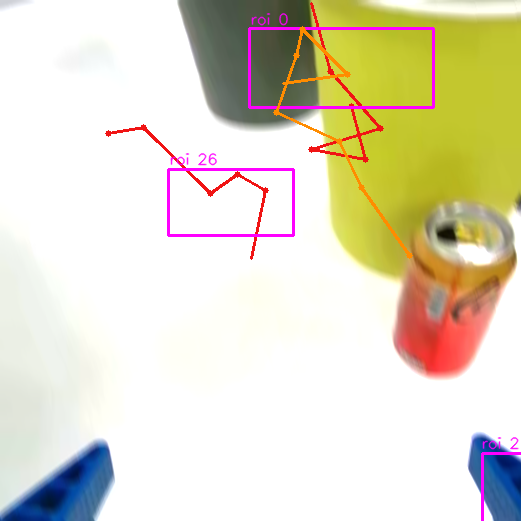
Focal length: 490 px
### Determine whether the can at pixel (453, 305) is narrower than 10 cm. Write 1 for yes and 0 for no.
1

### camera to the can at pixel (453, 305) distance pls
29.9 cm

